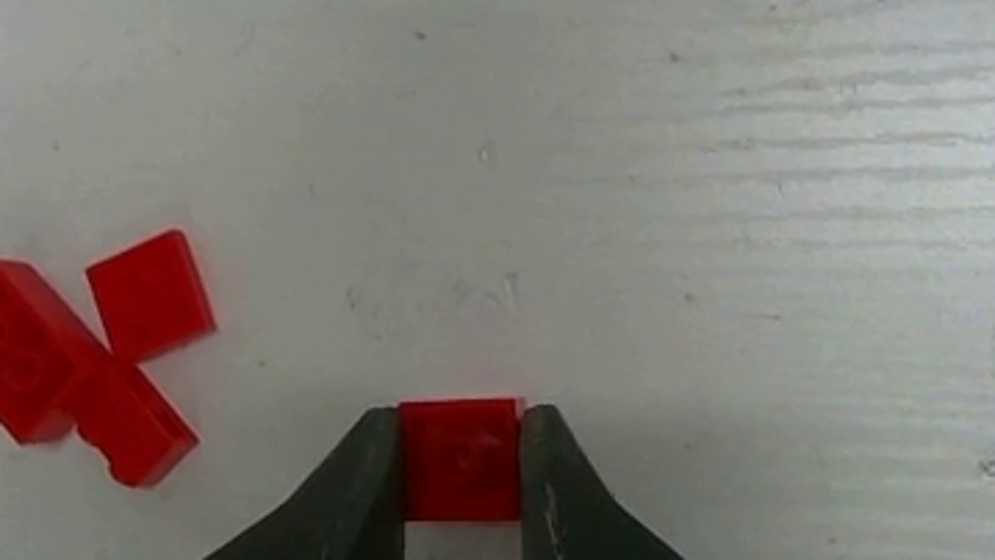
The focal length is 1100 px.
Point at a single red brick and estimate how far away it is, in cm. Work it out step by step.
Pixel: (461, 458)
Edge pixels: (460, 400), (460, 522)
Size in the image = 522 − 400 = 122 px
Real size ≈ 1.7 cm
Depth = focal length × real size ÷ size in the image = 1100 × 1.7 ÷ 122 = 15.3 cm
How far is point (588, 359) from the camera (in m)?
0.155
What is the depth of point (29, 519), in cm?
17.1
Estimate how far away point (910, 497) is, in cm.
14.6
